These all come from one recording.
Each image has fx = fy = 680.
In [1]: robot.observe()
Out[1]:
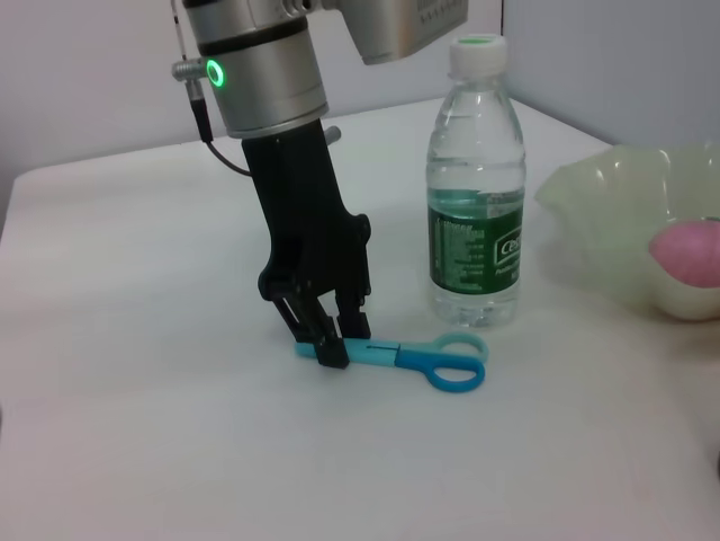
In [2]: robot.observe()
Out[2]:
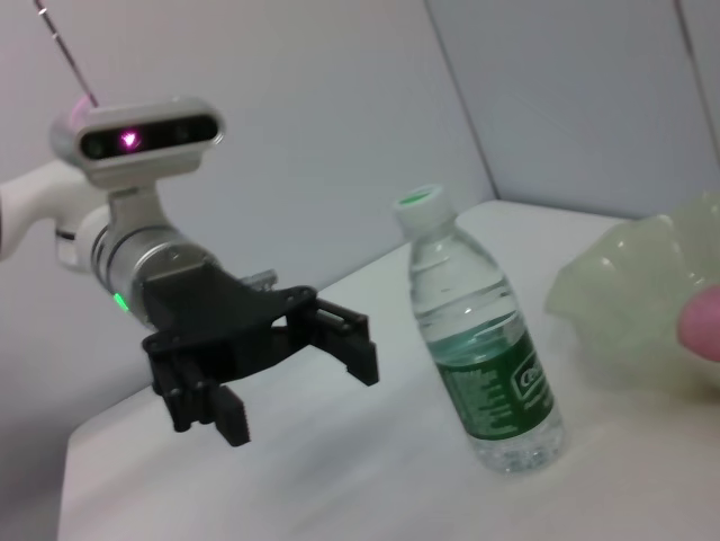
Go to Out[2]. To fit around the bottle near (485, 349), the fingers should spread 5.8 cm.
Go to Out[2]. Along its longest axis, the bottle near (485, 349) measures 18.2 cm.
